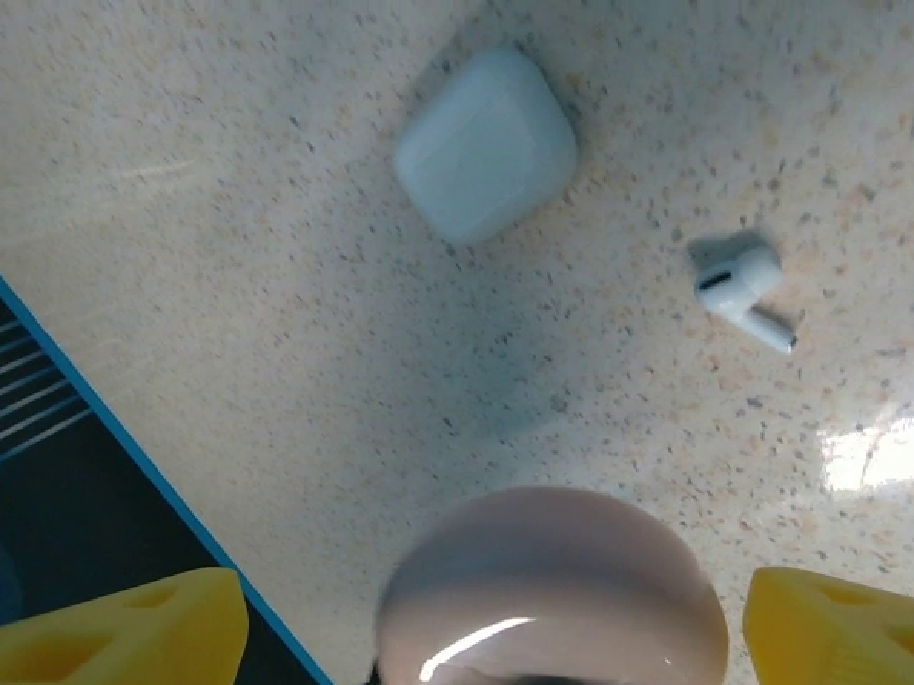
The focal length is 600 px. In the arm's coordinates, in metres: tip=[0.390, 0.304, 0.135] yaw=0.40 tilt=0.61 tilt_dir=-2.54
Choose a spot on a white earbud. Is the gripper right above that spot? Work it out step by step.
White earbud: at (739, 284)
Going straight down, the gripper lands at: (493, 598)
Offset right in the image ≈ 0.005 m
Offset up in the image ≈ 0.012 m
Image right, in the arm's axes = (cos(yaw), sin(yaw)) = (cos(0.40), sin(0.40)) = (0.921, 0.389)
Image up, in the arm's axes = (-sin(yaw), cos(yaw)) = (-0.389, 0.921)
Move = offset right × image right + offset up × image up = 0.005 × (0.921, 0.389) + 0.012 × (-0.389, 0.921) = (0.000, 0.013) m
Target = tip + move = (0.390, 0.304) + (0.000, 0.013) = (0.390, 0.317) m
Length of the move = √(0.000² + 0.013²) = 0.013 m
Lined up (within 0.02 m)? 0.013 < 0.02, so yes
